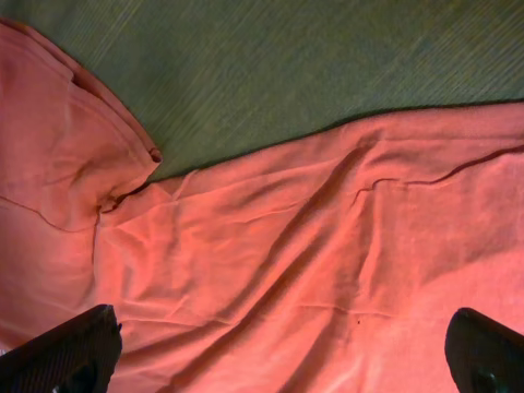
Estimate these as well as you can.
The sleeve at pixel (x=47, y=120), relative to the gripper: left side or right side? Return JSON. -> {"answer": "left"}
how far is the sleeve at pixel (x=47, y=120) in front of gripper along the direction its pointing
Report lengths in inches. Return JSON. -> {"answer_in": 9.7}
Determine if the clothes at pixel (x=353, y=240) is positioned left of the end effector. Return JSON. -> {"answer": false}
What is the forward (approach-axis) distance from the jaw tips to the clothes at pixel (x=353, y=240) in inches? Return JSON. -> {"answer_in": 6.9}
